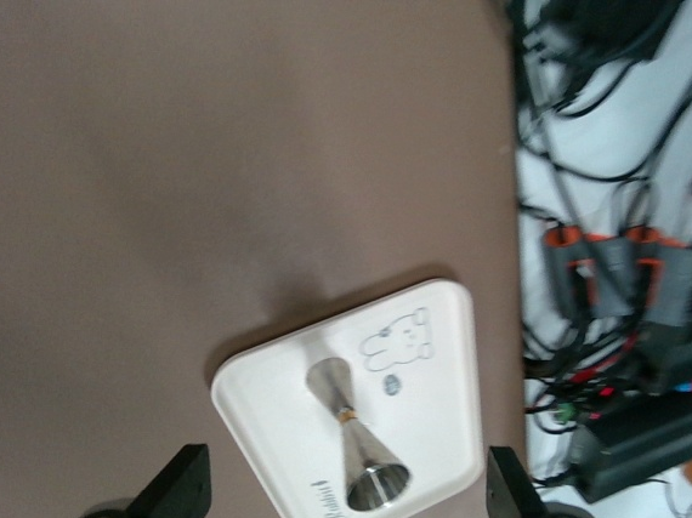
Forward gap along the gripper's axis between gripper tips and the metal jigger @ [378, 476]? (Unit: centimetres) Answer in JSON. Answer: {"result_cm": 13.8}
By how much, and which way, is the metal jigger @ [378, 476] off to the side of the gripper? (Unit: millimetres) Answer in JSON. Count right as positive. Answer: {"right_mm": 10}
